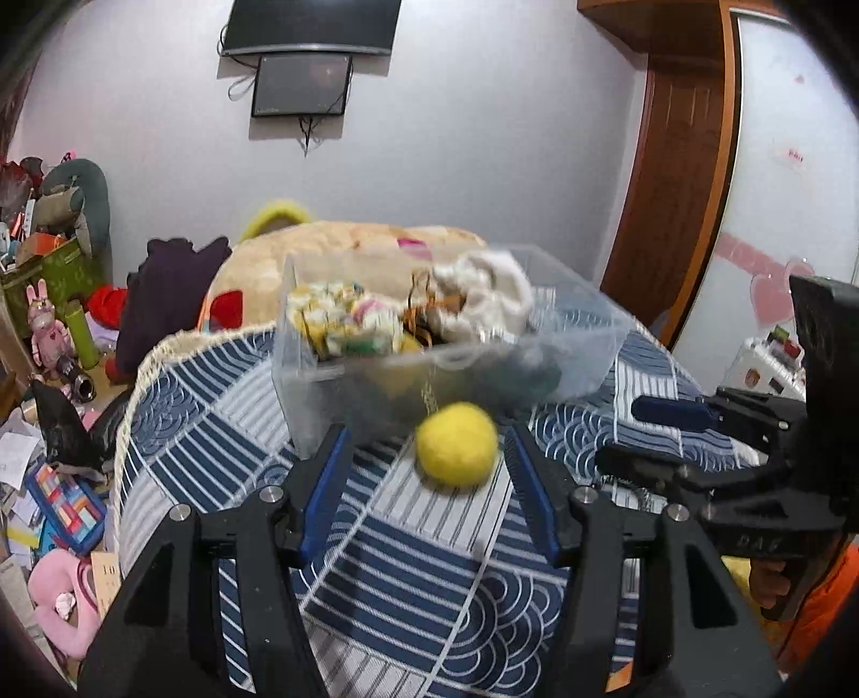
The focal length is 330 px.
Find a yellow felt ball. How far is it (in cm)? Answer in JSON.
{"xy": [457, 440], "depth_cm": 16.9}
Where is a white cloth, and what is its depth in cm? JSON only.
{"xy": [496, 289], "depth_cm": 20.6}
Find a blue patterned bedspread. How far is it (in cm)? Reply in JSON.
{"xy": [430, 592], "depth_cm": 13.5}
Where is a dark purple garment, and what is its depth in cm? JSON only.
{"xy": [168, 286], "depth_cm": 50.3}
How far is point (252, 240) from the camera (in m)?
0.70
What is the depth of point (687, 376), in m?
0.28
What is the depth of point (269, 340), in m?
0.29
